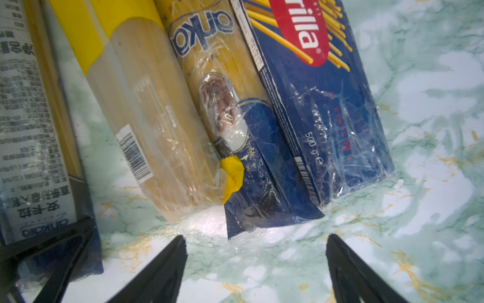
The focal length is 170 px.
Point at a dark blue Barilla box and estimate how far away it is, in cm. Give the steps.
Position in the image: (327, 105)
Endpoints: (272, 104), (362, 68)
Size in pixels = sqrt((362 - 272)^2 + (104 - 68)^2) = 97 px
Actual size: about 6.8 cm
Depth = focal length * actual size / size in pixels = 170 * 6.8 / 97 = 11.9 cm
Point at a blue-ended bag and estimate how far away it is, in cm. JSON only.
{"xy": [236, 118], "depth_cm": 12.1}
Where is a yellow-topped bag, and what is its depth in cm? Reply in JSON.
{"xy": [141, 105], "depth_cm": 10.5}
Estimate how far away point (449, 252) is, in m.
0.169
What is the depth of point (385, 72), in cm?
15.6
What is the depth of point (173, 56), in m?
0.119
